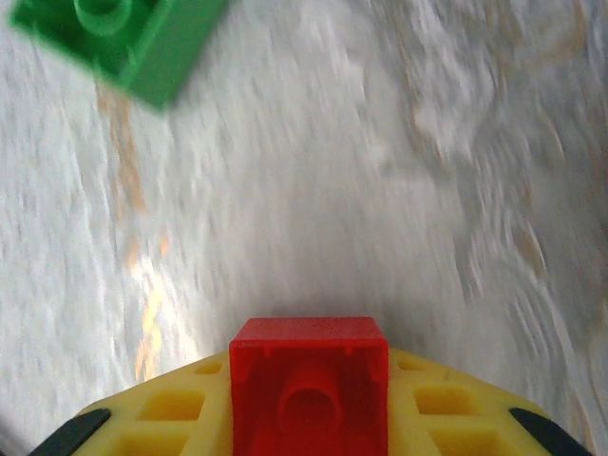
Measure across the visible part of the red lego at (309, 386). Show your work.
Real size ~ 2.9 cm
Endpoints: (231, 386), (387, 386)
Apparent size = 387 - 231 = 156 px
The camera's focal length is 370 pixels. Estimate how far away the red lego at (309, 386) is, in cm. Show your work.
Distance from the camera = focal length * real size / apparent size = 370 * 2.9 / 156 = 6.9 cm
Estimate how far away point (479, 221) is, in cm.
9.5
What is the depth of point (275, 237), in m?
0.100
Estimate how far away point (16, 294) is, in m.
0.105
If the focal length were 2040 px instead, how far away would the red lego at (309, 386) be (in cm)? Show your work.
Distance from the camera = focal length * real size / apparent size = 2040 * 2.9 / 156 = 37.9 cm
